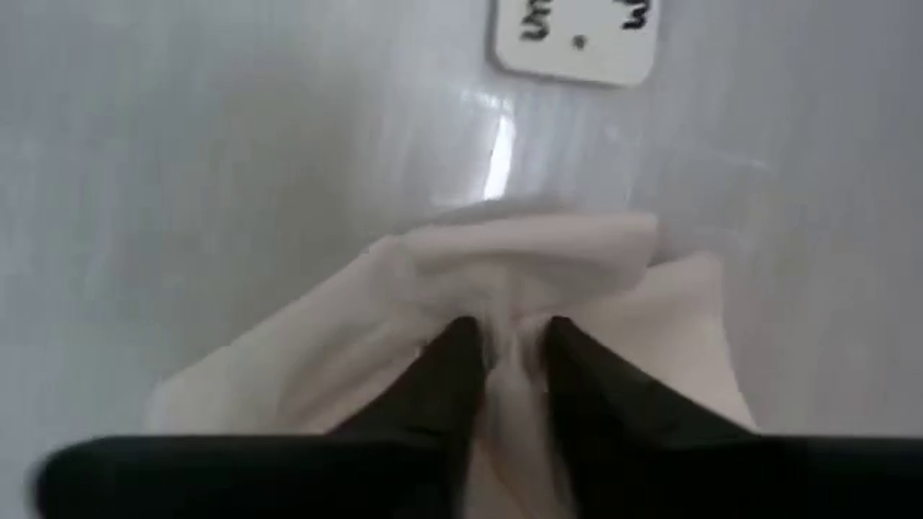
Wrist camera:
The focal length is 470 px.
<question>what's the side-to-side gap from the fingers to the small white label at (574, 36)
Reply in plain English.</question>
<answer>Looks like 1.4 cm right.</answer>
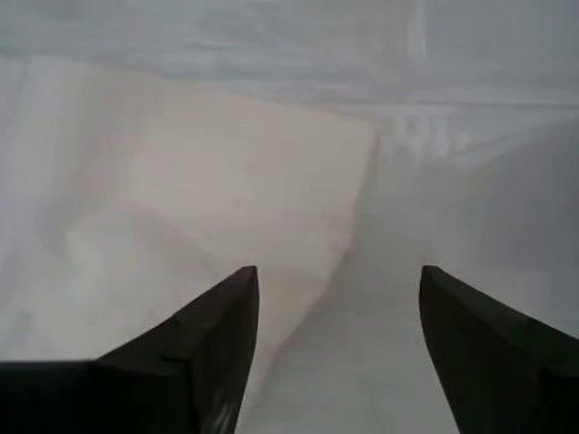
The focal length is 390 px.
<question>what's the side-to-side gap from the fingers to the cloth at (142, 206)
Reply in plain English.</question>
<answer>Looks like 7.2 cm left.</answer>
